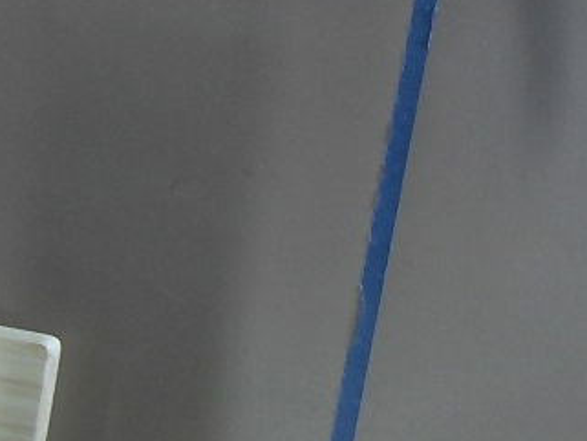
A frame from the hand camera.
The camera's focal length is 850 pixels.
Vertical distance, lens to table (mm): 369
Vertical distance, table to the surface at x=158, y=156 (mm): 0
